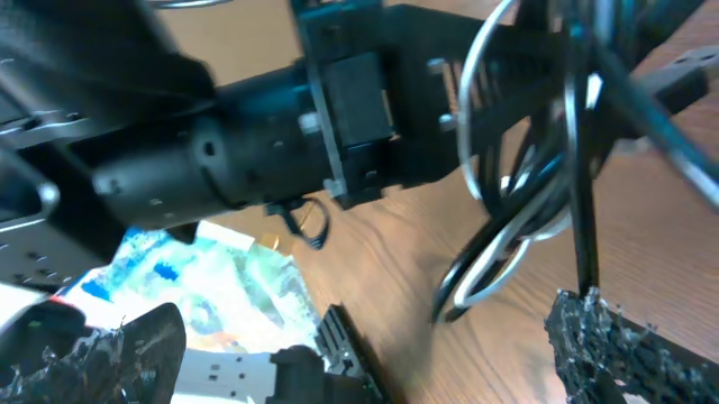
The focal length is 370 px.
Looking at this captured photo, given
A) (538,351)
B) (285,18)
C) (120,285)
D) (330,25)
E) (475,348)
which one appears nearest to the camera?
(330,25)

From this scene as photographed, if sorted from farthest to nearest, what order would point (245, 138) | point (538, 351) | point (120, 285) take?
point (120, 285), point (538, 351), point (245, 138)

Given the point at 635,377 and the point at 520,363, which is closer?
the point at 635,377

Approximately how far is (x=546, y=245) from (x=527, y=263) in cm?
2.8

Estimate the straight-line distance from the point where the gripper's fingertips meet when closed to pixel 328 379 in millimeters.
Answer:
399

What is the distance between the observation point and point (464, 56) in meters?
0.137

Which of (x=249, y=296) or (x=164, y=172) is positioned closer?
(x=164, y=172)

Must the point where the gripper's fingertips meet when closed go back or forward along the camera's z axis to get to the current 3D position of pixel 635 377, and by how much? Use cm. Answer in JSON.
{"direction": "back", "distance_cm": 2.9}

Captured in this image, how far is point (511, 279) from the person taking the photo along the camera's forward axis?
0.398m

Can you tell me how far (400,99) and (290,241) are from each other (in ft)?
3.003

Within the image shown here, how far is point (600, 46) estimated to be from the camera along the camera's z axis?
3.88 inches

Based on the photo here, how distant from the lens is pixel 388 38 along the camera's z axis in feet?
0.390

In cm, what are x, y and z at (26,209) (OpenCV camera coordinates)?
(-12.7, 0.4, 13.9)

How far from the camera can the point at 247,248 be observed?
3.201 ft

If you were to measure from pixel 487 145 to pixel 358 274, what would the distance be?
0.548m

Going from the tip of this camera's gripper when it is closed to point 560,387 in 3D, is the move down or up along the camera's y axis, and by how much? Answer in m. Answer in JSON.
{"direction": "down", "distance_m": 0.130}

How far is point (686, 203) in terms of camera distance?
0.291 metres

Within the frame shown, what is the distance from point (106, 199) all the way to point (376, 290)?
0.493 m

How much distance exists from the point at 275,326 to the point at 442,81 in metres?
1.063

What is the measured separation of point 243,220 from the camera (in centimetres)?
94.5

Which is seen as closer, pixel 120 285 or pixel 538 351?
pixel 538 351

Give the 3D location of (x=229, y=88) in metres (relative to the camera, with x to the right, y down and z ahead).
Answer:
(-0.052, -0.046, 0.149)

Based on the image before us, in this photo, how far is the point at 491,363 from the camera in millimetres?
381

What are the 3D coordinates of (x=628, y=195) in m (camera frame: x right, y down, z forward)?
(0.249, -0.004, 0.330)

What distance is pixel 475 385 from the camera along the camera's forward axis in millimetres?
385

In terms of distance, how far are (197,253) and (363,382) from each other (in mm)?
611

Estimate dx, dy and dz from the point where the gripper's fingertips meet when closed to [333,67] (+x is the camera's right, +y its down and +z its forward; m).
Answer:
(-0.007, -0.075, 0.016)
